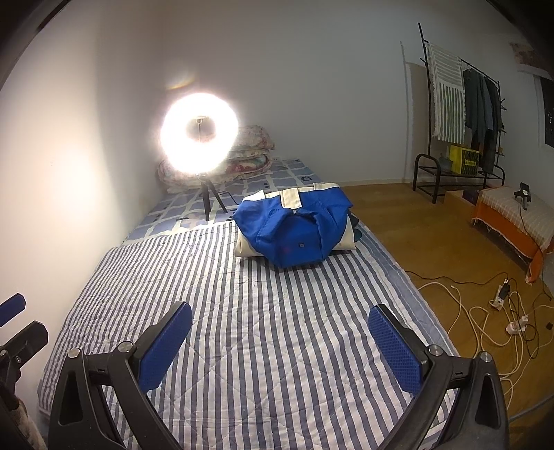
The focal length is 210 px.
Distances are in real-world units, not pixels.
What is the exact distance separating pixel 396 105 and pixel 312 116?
0.950 metres

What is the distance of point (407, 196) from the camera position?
171.6 cm

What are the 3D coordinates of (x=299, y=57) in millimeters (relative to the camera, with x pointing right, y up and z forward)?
(196, 1567, 1323)

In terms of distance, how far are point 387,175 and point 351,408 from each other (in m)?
2.281

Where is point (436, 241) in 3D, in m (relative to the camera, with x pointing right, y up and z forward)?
(1.044, -0.006, 1.108)

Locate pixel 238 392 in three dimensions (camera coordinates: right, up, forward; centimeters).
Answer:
(-6.5, -25.9, 29.1)

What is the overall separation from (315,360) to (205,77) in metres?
1.962

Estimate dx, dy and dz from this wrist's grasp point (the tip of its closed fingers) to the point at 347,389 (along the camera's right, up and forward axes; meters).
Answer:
(0.113, -0.205, 0.138)

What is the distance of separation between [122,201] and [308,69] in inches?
68.77

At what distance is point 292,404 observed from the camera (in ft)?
0.876

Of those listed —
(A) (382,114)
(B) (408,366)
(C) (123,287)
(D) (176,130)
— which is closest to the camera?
(B) (408,366)

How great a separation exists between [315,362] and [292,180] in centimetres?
106.8

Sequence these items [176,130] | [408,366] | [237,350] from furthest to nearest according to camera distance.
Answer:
[176,130] > [237,350] > [408,366]

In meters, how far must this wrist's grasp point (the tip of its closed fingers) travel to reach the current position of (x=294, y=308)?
0.334

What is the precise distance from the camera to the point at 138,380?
2.10 inches

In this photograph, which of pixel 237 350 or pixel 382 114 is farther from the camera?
pixel 382 114

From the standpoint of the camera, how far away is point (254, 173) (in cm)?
135.2

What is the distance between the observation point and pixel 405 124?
1704 millimetres

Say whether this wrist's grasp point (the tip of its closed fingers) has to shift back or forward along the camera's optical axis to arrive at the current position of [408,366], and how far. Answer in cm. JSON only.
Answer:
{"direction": "back", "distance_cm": 6.5}

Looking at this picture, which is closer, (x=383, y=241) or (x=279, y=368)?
(x=279, y=368)

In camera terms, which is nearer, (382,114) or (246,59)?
(246,59)

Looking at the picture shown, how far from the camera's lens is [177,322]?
3.95 inches

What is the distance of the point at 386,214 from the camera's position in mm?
1466

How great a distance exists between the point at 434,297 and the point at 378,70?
2041 mm

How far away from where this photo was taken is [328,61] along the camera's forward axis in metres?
1.349

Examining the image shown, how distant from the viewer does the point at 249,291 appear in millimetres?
493

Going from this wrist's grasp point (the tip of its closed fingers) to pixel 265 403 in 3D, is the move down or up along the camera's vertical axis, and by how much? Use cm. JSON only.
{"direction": "down", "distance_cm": 23.0}
